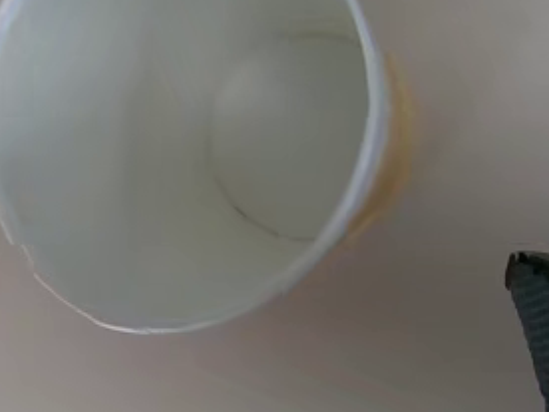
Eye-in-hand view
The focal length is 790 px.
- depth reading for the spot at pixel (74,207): 15.3 centimetres
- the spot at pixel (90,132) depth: 16.2 centimetres
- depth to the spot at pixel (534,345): 10.5 centimetres
